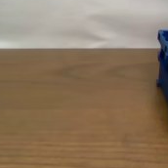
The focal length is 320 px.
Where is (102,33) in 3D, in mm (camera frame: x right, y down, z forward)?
(36, -94, 604)

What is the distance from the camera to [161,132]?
38.7 centimetres

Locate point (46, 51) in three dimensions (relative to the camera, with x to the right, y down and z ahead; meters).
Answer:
(-0.069, -0.061, 0.612)

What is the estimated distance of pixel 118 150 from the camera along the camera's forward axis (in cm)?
36.2

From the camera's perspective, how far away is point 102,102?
451mm

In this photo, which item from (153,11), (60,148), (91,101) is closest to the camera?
(60,148)

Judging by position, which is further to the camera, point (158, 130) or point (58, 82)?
point (58, 82)

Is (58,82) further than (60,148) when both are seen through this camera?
Yes

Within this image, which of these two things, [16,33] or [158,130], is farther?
[16,33]

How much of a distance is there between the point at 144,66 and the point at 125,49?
7.6 cm

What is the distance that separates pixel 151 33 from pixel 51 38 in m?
0.191

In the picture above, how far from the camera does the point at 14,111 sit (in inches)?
17.12

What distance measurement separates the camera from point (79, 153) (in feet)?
1.172

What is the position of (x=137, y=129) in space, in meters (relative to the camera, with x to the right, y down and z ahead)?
(0.068, 0.058, 0.395)

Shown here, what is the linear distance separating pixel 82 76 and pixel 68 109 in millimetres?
95

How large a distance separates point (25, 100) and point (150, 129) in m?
0.182

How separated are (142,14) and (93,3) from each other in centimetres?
9.3

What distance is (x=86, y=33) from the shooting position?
0.605 m

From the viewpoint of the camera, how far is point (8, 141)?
1.248 feet

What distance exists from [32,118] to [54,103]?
0.044 meters

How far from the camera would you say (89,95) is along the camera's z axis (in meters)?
0.468

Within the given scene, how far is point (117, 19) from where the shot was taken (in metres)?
0.588

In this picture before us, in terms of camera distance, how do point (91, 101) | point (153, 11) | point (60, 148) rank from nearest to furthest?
point (60, 148)
point (91, 101)
point (153, 11)
